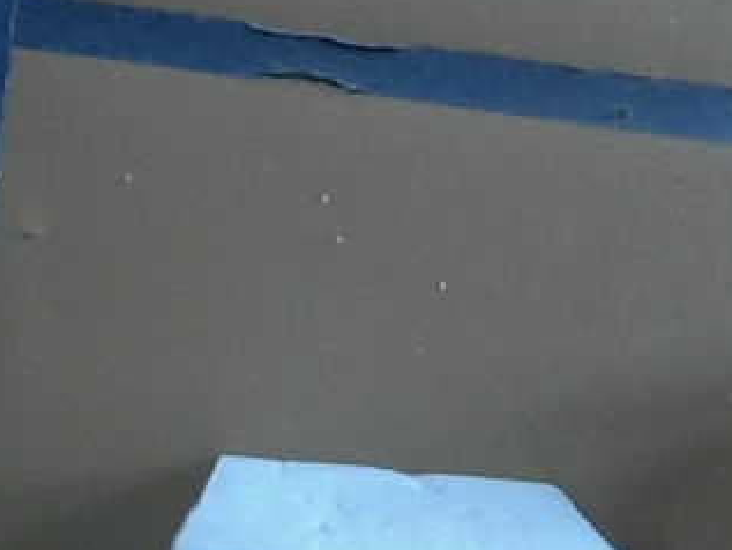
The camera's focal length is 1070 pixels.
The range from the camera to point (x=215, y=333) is 7 inches.
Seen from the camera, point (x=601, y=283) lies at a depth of 7 inches.
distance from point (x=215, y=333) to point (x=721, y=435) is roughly 4 inches
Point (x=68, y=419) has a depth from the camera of 7 inches.
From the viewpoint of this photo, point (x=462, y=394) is 7 inches away.
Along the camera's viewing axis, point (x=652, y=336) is 8 inches out.
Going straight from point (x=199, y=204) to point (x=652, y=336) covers 3 inches.
